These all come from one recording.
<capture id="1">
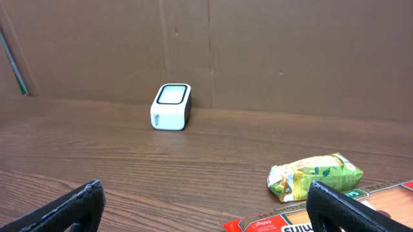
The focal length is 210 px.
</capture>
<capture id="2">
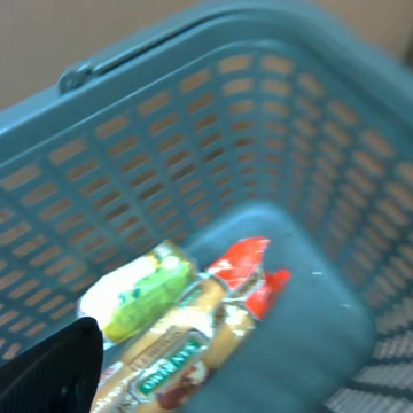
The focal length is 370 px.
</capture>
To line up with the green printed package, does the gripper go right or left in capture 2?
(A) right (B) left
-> B
